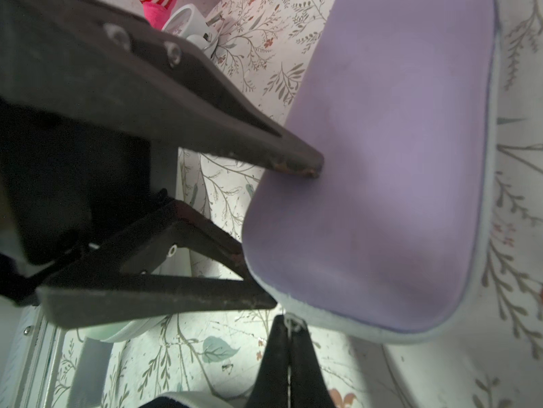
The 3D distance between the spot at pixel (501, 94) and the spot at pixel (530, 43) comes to 0.031 metres.
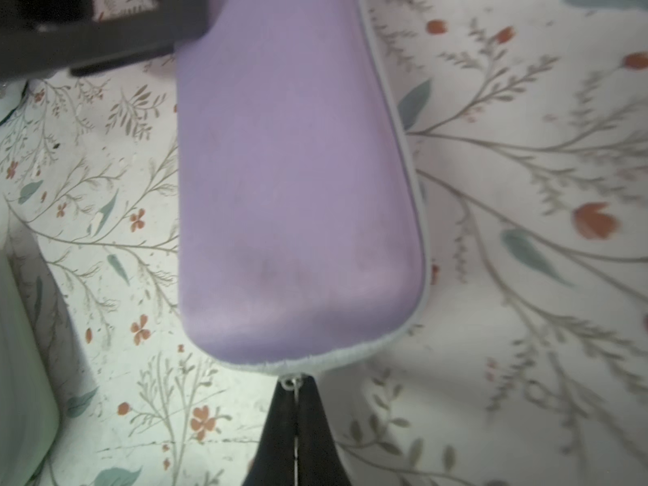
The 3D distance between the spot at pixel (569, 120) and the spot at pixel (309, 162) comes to 0.096 metres.
